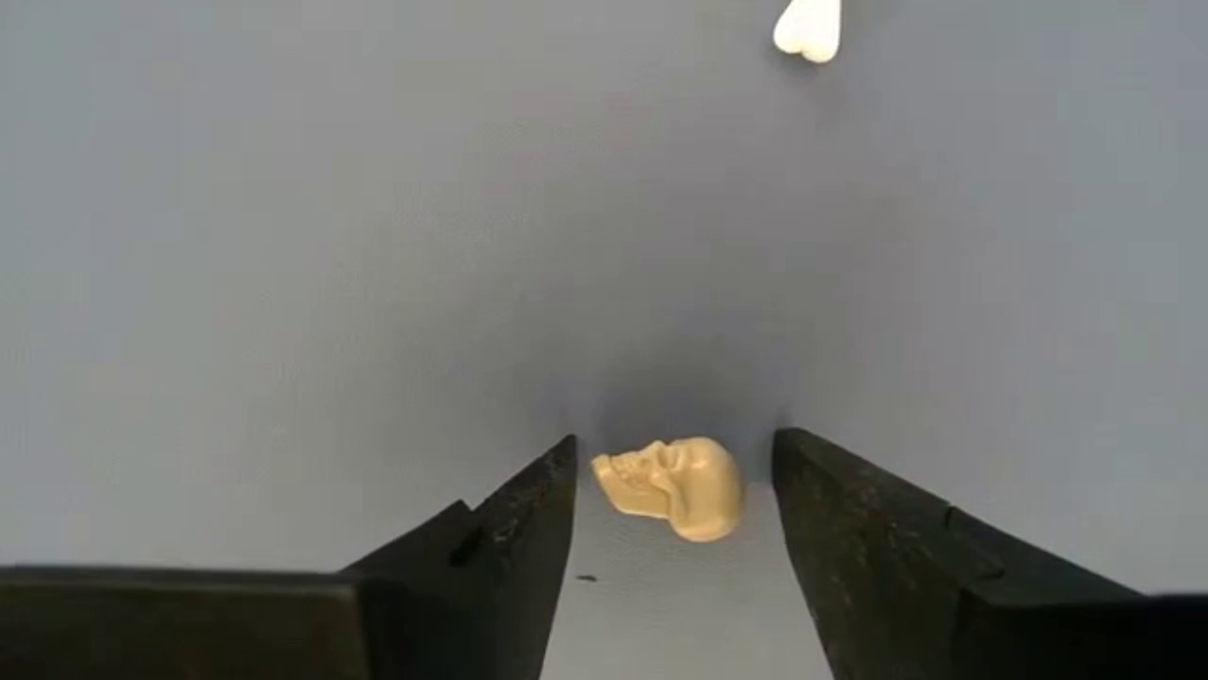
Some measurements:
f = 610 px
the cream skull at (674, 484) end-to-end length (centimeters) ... 2
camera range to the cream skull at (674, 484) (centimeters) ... 10
